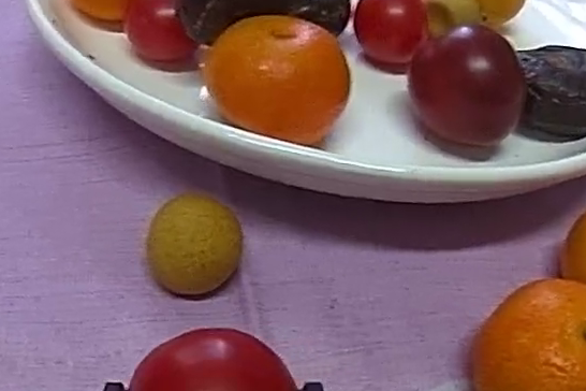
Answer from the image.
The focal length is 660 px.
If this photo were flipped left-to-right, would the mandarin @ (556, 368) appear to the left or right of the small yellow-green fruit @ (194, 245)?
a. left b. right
a
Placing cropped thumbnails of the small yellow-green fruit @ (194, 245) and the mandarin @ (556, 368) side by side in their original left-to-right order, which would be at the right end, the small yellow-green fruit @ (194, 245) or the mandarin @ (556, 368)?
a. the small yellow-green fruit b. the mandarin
b
